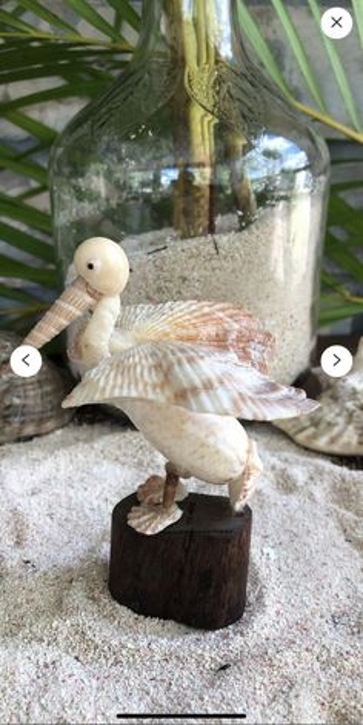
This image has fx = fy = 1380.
narrower than 4.3 inches, the dark wood block? True or false?
true

Give me the longest visible dimension of the white shell feather at column 189, row 382. (Unit: inches) Tell me briefly.
About 3.4 inches.

Give the depth of the dark wood block relative to the camera. (Unit: inches) Tell me briefly.
Looks like 21.9 inches.

Quick one: depth of the seashell bird figurine at column 169, row 379? (Unit: inches) Answer in a sentence.
I'd estimate 20.3 inches.

depth of the white shell feather at column 189, row 382
(Unit: inches) Answer in a sentence.
Its depth is about 20.2 inches.

What's the end-to-end length of the seashell bird figurine at column 169, row 379? (Unit: inches) Tell me briefly.
Roughly 4.4 inches.

